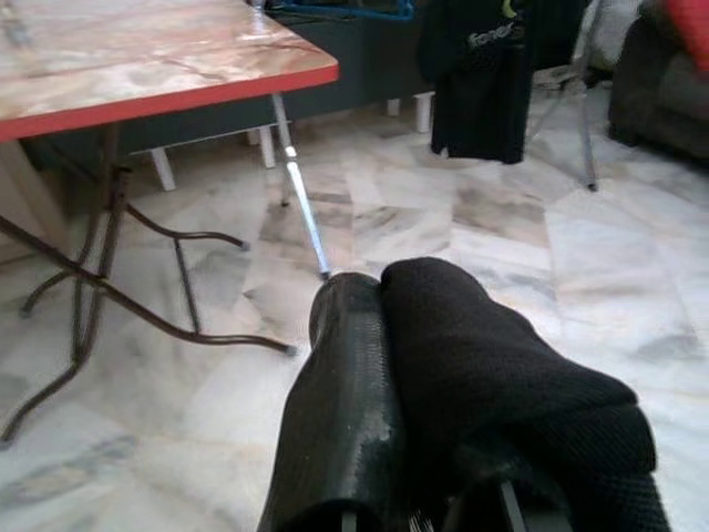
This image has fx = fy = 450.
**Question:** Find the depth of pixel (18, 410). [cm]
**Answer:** Estimated at 98.4 cm.

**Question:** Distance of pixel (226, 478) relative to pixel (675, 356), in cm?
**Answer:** It comes to 105.1 cm.

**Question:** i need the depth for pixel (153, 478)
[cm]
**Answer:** I'd say 87.1 cm.

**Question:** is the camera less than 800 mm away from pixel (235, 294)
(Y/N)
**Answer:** N

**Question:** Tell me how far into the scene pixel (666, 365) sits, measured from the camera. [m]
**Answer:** 1.049 m or so.

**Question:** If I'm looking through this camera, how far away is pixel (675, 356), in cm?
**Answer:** That's 106.8 cm.

